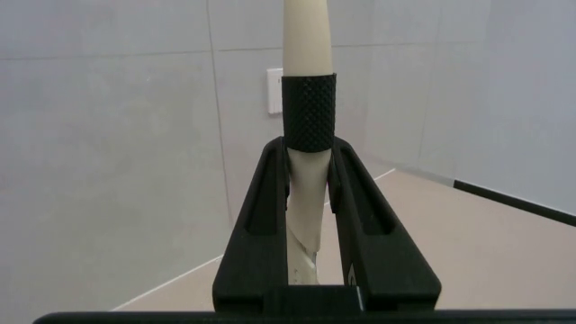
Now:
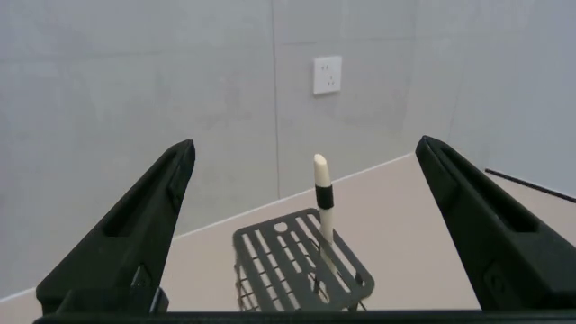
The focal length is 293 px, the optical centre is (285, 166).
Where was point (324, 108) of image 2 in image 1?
hidden
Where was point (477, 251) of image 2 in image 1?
on the gripper
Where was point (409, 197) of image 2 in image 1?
hidden
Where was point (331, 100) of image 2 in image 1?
hidden
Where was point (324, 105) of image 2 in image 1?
hidden
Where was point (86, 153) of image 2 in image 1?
out of view
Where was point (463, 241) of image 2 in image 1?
on the gripper
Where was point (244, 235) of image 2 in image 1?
out of view
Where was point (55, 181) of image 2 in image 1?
out of view
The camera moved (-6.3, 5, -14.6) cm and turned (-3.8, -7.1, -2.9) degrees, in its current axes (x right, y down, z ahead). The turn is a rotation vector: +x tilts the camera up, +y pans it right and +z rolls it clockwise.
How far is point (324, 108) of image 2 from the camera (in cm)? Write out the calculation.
Same point in image 1: hidden, so can't triangulate
Depth: about 76.4 cm
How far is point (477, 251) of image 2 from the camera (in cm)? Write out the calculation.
Same point in image 1: it moves with the camera, so can't triangulate
Depth: about 8.5 cm
